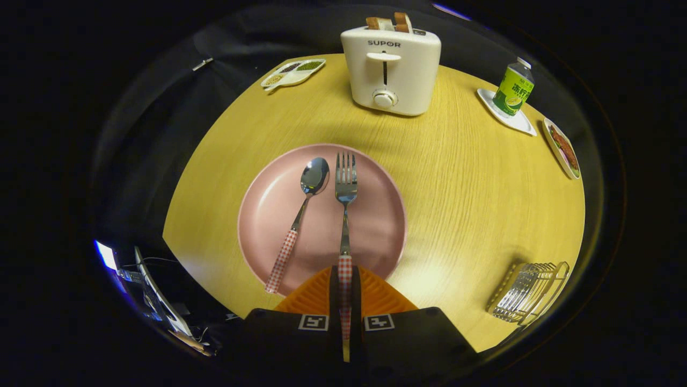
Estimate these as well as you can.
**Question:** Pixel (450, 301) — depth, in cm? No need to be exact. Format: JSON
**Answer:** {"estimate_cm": 15}

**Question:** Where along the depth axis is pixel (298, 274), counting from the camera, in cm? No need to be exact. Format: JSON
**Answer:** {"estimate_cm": 18}

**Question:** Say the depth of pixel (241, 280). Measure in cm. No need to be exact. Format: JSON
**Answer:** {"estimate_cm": 19}

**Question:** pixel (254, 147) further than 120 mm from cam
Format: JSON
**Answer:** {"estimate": true}

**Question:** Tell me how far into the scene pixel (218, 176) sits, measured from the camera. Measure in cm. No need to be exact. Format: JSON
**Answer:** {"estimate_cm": 26}

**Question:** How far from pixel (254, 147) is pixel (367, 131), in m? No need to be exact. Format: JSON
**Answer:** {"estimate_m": 0.20}

